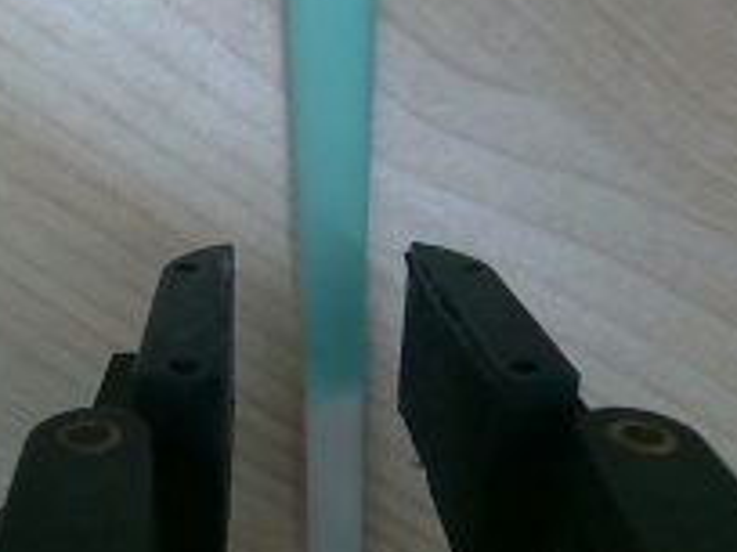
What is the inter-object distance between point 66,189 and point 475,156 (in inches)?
2.65

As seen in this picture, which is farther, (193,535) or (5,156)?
(5,156)

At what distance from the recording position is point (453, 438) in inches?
3.36

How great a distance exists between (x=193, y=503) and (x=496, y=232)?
76 mm

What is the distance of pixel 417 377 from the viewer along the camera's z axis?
0.10 meters

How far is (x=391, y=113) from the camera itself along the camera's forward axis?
13.0 centimetres

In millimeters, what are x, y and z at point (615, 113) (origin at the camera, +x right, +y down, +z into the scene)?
(40, -27, 137)

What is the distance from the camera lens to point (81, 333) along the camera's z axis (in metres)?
0.12

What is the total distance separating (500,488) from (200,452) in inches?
1.14

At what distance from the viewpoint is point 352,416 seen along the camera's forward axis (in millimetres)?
130

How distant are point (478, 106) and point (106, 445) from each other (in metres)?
0.09

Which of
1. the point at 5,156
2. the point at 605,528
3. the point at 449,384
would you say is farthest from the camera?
the point at 5,156

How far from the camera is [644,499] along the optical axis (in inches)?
2.56

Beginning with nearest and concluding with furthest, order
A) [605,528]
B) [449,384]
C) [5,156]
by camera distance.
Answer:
[605,528], [449,384], [5,156]

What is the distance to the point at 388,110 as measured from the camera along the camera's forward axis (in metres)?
0.13

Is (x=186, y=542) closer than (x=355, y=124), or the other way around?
(x=186, y=542)

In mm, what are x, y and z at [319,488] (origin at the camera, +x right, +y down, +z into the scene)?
(-8, 35, 130)

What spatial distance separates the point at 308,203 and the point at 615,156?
0.172 feet

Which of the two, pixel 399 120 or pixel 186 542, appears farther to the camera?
pixel 399 120

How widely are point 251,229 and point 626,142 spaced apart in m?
0.06

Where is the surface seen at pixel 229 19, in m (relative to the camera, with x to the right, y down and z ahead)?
(-0.023, -0.042, 0.124)

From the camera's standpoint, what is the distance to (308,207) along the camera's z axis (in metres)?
0.13

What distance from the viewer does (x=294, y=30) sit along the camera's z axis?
4.87 inches
